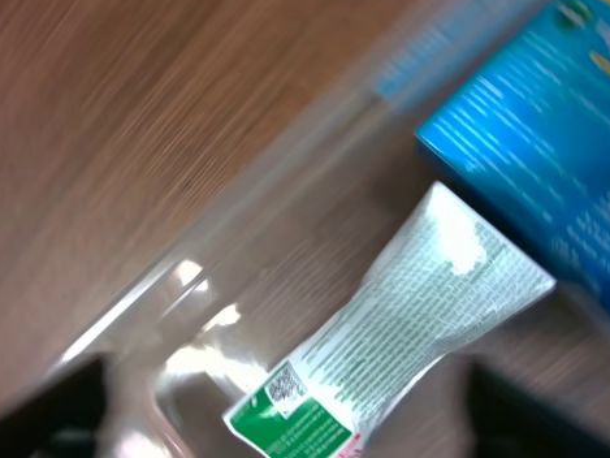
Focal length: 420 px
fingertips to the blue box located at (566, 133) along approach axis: 60 mm
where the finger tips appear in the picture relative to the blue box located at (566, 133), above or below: below
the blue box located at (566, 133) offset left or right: right: 88 mm
